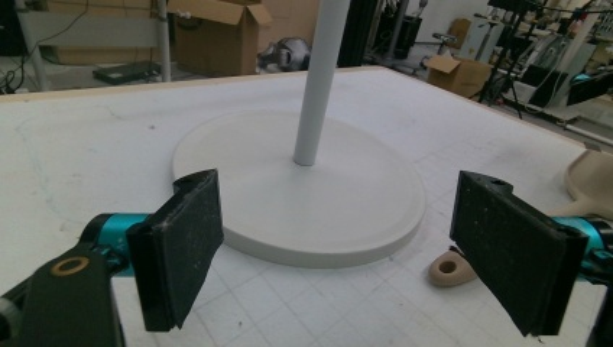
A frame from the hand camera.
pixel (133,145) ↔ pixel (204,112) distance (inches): 3.9
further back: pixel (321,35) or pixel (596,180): pixel (596,180)
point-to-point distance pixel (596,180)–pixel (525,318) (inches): 14.8
